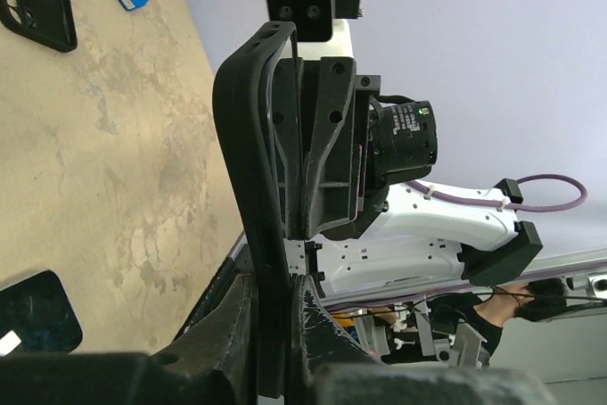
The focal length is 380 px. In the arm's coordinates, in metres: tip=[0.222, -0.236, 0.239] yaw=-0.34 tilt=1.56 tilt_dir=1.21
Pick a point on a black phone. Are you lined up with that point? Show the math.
Black phone: pixel (20, 320)
Where the gripper would land if lowered vertically: left of the picture
Error right in the picture: about 0.048 m
Error up in the picture: about 0.048 m
Picture right, in the arm's axes = (cos(yaw), sin(yaw)) = (cos(-0.34), sin(-0.34)) = (0.943, -0.333)
Picture up, in the arm's axes = (-sin(yaw), cos(yaw)) = (0.333, 0.943)
Move = error right * picture right + error up * picture up = 0.048 * (0.943, -0.333) + 0.048 * (0.333, 0.943) = (0.061, 0.029) m
Goal = tip + move = (0.222, -0.236) + (0.061, 0.029) = (0.283, -0.207) m
Length of the move = sqrt(0.061^2 + 0.029^2) = 0.068 m
Lined up (within 0.02 m)? 0.068 >= 0.02, so no
